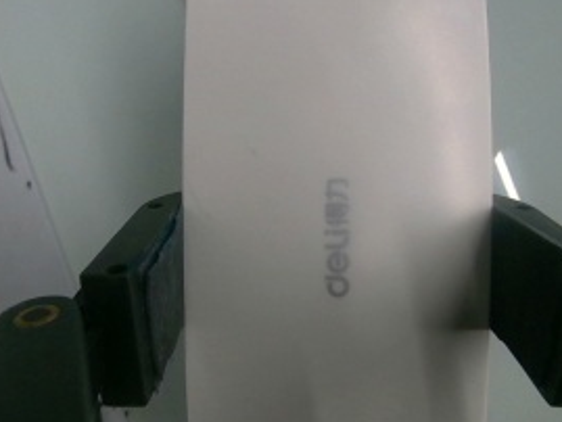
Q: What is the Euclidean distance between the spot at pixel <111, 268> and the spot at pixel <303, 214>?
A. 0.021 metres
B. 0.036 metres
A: B
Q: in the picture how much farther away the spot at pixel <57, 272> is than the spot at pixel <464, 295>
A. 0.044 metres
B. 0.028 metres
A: A
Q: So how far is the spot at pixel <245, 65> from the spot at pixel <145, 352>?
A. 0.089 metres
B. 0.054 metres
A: B
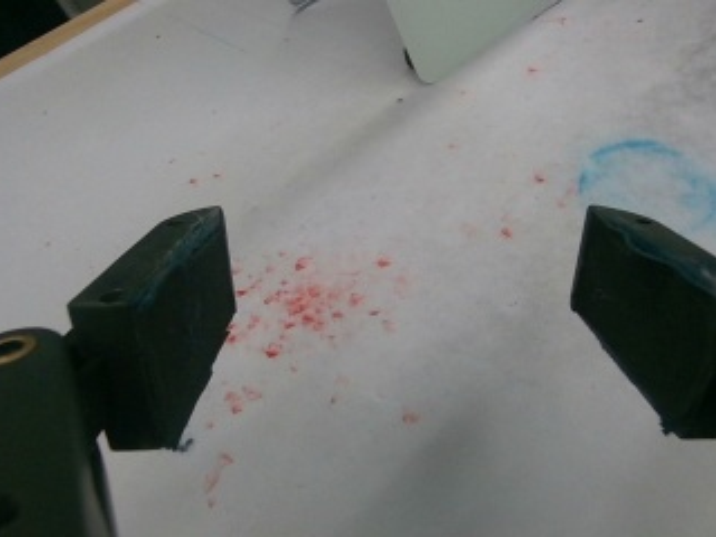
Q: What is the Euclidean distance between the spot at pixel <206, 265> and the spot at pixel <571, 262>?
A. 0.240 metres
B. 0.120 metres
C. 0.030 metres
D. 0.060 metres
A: B
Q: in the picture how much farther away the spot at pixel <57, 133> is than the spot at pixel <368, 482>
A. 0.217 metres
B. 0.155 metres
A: B
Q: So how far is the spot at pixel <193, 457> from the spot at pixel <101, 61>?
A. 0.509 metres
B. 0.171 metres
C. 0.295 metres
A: C
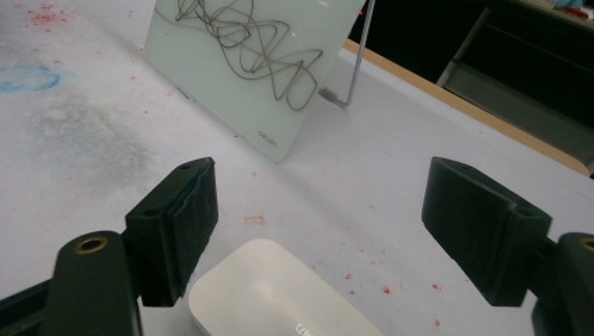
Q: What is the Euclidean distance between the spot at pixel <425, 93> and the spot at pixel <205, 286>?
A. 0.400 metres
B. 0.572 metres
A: A
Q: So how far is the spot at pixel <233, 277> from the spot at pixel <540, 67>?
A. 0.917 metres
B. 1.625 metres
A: B
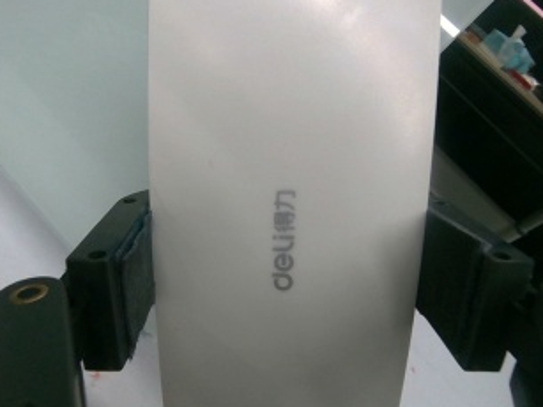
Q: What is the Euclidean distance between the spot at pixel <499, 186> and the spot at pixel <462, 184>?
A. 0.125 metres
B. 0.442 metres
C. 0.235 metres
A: A
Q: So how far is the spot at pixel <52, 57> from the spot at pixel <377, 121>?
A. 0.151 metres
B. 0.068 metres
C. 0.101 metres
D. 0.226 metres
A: A
